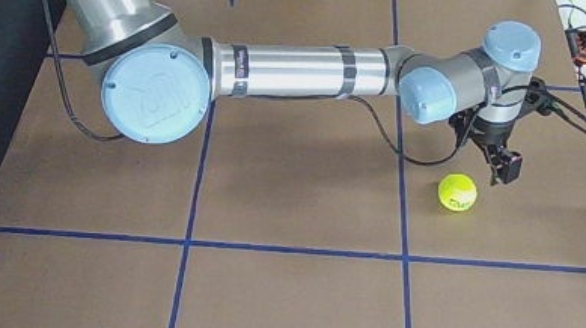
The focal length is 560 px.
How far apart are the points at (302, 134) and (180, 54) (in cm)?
58.3
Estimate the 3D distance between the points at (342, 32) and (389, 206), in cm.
44.1
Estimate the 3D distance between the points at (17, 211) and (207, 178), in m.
0.361
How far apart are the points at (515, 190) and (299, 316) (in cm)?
48.3
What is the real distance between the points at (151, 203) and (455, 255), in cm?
57.4
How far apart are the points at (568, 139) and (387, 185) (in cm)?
39.9
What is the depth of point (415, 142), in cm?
114.3
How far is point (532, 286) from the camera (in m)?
0.978
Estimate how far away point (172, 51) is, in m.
0.606
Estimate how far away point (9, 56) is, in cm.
129.0
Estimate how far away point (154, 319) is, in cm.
94.8
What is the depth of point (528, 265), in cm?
100.1
